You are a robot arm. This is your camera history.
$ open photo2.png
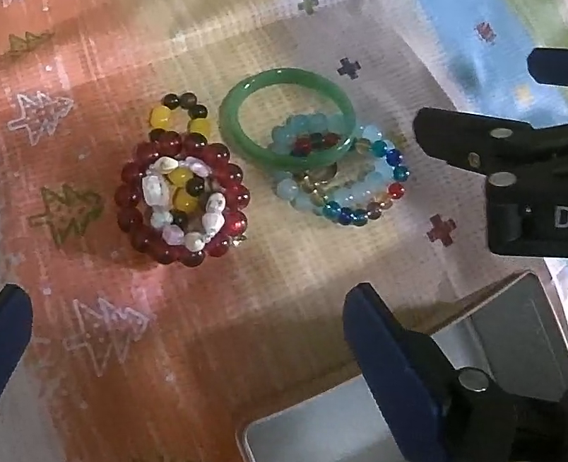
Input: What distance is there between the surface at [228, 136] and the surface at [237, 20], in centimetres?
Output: 8.6cm or so.
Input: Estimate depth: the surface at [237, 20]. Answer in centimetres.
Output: 25.9cm from the camera.
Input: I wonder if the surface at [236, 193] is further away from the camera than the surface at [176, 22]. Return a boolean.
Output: False
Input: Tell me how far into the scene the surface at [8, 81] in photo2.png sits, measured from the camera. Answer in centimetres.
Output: Its depth is about 22.0cm.
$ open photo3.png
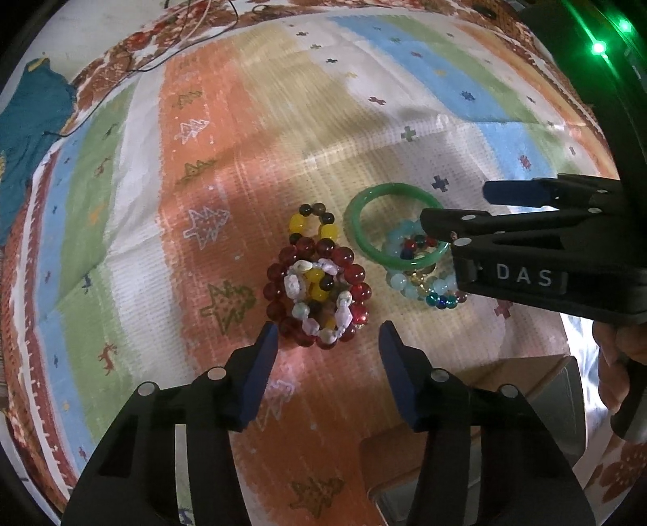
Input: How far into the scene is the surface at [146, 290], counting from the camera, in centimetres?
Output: About 16.0cm.
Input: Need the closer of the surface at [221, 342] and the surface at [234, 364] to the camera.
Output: The surface at [234, 364] is the nearer one.
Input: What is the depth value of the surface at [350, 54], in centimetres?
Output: Depth: 24.6cm.
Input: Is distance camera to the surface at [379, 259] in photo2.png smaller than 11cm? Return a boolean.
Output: False
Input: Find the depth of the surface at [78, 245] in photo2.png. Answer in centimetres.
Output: It's 20.4cm away.
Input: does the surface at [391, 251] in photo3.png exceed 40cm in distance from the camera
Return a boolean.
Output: False
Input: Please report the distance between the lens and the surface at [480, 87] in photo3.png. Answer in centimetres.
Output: About 23.8cm from the camera.
